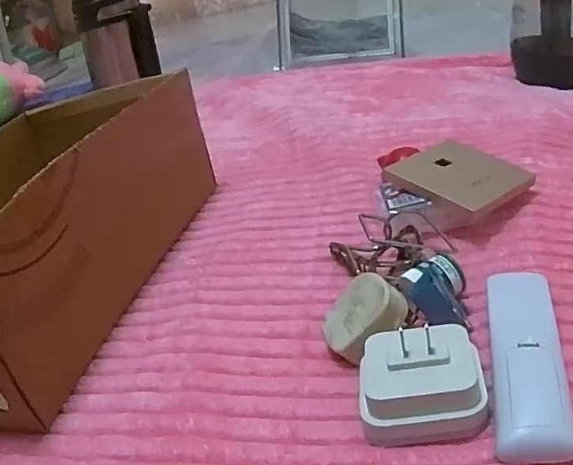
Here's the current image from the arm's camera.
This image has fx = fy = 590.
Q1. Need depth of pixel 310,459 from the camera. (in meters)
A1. I'd estimate 0.279 m.

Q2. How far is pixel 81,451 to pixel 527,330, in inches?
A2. Around 10.4 in, point to point.

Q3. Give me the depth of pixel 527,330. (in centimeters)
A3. I'd estimate 30.2 cm.

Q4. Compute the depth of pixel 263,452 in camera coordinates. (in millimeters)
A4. Close to 289 mm.

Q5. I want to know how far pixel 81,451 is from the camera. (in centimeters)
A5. 32.0 cm from the camera.

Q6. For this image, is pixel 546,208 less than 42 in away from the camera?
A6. Yep.

